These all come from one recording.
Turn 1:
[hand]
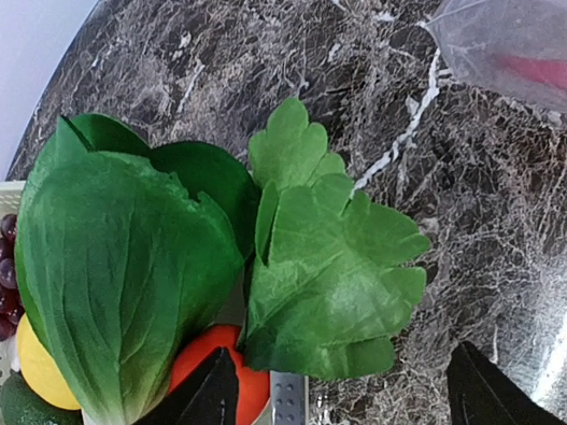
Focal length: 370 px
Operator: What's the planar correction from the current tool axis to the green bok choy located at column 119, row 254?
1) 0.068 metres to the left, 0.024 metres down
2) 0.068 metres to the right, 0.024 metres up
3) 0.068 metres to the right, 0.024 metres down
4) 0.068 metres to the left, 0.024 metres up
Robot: 4
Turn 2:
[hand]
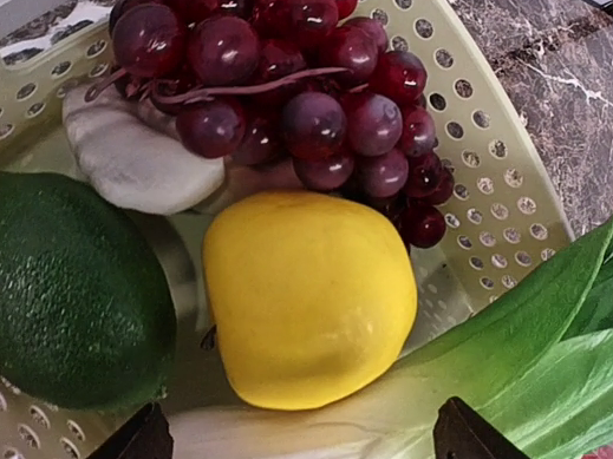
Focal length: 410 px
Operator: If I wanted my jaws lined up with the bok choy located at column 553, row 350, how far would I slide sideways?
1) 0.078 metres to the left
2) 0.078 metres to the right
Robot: 2
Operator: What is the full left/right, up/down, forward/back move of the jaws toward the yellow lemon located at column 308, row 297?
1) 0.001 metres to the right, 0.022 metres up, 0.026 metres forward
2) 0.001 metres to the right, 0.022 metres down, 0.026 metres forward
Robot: 1
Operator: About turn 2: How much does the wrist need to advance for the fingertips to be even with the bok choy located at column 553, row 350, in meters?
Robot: 0.014 metres.
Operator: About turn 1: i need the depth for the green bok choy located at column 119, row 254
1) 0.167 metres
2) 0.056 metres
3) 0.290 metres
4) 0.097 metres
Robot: 4
